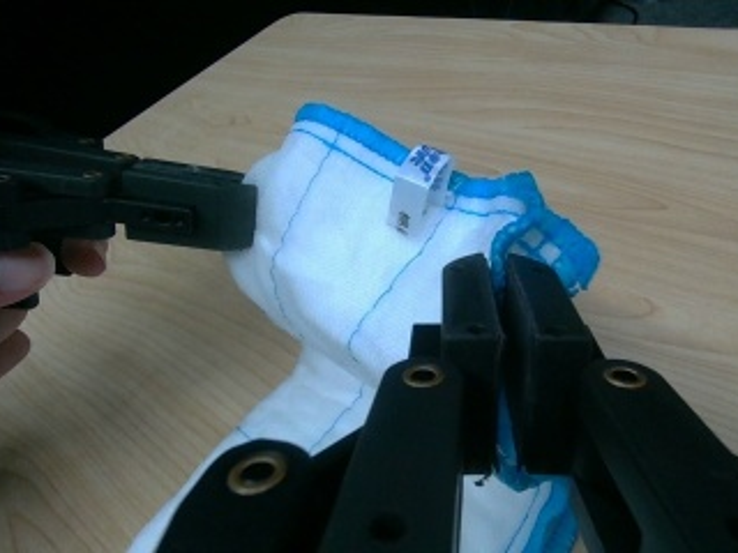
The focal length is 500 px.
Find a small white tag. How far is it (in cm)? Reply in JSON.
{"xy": [423, 176], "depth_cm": 11.7}
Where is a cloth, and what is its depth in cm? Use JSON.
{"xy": [342, 277], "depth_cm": 13.6}
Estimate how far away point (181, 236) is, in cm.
16.3
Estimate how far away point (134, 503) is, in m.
0.217
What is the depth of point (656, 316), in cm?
21.5
